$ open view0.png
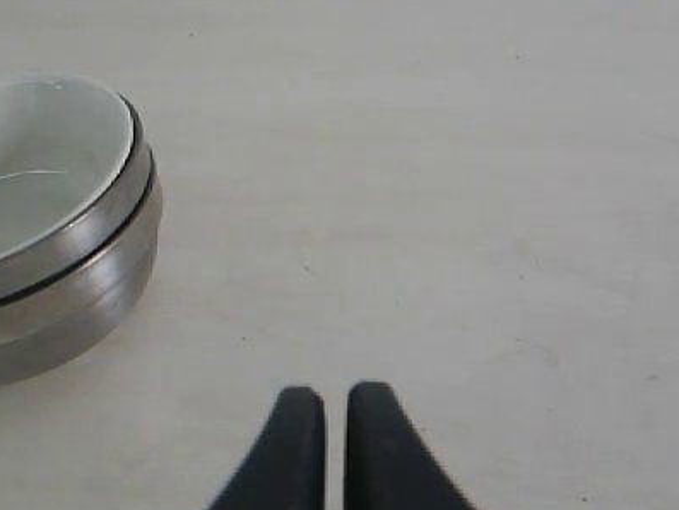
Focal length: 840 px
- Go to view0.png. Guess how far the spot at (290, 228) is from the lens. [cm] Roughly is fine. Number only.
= 41
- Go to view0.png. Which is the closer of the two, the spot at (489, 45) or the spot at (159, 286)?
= spot at (159, 286)
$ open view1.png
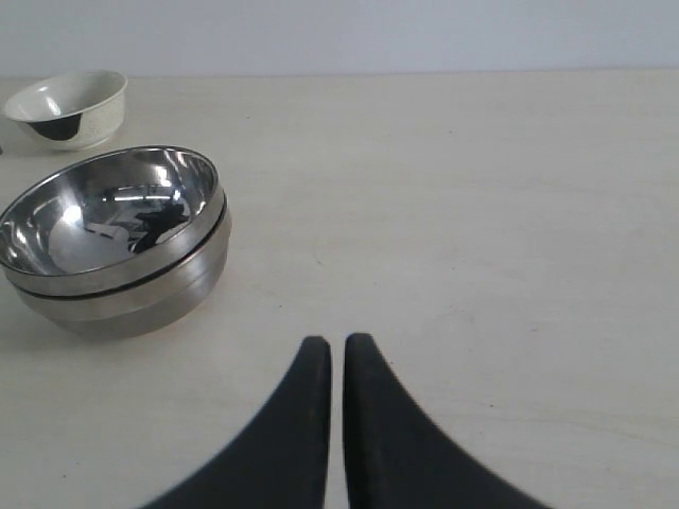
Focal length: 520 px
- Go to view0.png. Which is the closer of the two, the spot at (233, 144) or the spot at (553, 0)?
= spot at (233, 144)
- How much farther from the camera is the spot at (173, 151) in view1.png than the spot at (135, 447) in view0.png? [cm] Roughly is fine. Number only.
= 6
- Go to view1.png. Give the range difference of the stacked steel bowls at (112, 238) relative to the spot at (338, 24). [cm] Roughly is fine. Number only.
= -25
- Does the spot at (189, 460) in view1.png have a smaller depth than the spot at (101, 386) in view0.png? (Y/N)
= Y
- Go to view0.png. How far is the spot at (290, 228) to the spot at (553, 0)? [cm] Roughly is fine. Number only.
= 29
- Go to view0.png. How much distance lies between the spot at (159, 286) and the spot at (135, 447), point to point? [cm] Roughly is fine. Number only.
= 9
